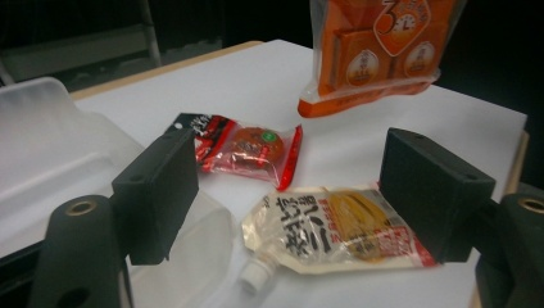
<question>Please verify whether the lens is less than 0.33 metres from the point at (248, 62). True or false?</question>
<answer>false</answer>
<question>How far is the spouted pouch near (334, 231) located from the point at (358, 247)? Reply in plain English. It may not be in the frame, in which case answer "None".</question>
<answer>It's about 0.022 metres.</answer>
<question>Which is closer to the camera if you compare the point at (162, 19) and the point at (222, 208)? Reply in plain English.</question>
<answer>The point at (222, 208).</answer>
